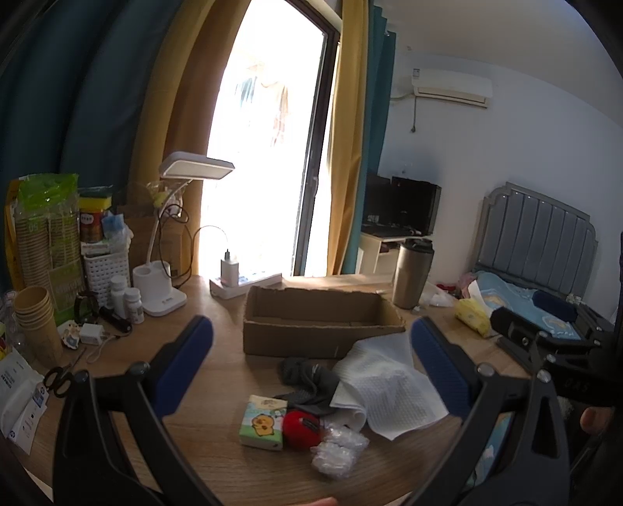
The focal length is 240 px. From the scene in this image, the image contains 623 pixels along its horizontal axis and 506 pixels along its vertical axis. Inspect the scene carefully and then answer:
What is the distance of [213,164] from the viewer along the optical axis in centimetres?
33.5

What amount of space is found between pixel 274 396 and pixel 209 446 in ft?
0.383

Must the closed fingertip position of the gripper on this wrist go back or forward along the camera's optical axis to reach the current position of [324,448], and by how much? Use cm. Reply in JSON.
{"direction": "forward", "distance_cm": 4.5}

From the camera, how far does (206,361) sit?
0.311 metres

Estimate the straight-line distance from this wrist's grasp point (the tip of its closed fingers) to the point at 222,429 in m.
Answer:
0.211

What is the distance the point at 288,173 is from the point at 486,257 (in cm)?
188.2

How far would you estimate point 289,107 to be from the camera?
63.46 inches

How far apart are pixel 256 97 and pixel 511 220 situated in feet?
7.785

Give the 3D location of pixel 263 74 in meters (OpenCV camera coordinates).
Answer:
(-0.353, -1.346, 1.423)

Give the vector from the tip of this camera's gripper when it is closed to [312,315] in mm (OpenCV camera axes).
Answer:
(7, 91, 330)

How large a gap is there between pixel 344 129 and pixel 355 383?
112.1 centimetres

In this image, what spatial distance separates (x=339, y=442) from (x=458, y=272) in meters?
2.299

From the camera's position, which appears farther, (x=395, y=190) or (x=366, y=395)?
(x=395, y=190)

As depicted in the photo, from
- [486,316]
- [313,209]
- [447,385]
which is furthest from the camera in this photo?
[313,209]

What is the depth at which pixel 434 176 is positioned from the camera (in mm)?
1963

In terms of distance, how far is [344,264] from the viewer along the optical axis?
137.2 cm

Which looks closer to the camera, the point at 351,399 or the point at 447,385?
the point at 447,385

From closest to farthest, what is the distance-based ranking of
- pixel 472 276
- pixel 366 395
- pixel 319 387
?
pixel 366 395 < pixel 319 387 < pixel 472 276

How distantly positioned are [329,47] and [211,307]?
1635 mm

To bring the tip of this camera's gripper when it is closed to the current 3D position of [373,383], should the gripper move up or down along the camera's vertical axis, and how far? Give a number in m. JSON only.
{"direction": "down", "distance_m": 0.124}

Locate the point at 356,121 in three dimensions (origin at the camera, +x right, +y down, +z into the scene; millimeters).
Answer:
(241, -678, 1096)

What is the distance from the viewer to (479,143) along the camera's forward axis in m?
1.655

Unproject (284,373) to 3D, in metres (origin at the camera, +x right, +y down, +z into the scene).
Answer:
(-0.036, 0.173, 0.307)

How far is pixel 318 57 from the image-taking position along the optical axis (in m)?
1.196

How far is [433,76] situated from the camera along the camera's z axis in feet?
5.316

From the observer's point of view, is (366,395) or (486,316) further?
(486,316)

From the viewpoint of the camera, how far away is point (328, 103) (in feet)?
4.106
